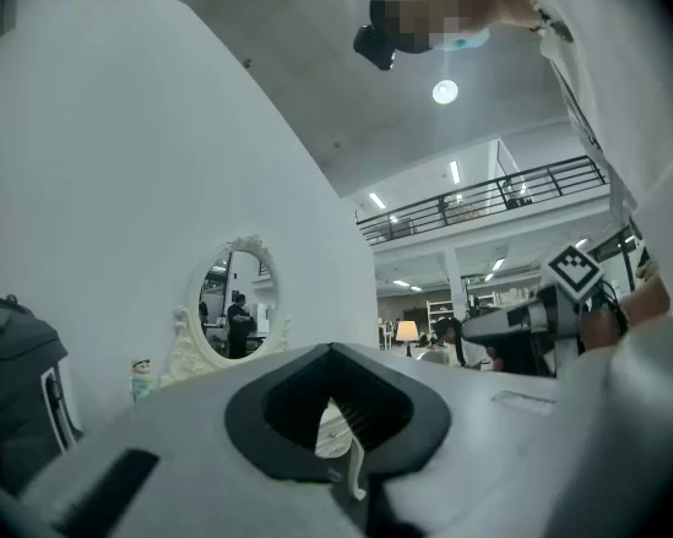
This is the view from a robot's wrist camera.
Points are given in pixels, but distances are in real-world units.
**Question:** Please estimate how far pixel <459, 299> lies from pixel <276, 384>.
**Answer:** It's about 386.0 centimeters.

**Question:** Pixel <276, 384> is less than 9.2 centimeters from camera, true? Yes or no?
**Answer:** yes

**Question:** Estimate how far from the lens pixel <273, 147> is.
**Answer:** About 118.6 centimeters from the camera.

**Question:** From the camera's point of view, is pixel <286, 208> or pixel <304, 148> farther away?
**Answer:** The more distant is pixel <304, 148>.

